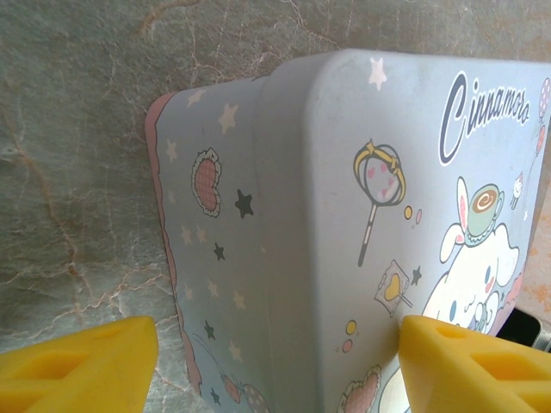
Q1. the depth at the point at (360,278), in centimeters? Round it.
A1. 7 cm.

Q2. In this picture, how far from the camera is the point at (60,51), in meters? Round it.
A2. Looks like 0.09 m.

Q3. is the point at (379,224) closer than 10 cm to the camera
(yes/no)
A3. yes

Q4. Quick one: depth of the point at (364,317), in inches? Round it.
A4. About 3 in from the camera.

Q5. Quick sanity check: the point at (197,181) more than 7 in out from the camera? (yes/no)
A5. no

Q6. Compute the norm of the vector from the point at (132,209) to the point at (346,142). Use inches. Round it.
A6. About 3 in apart.

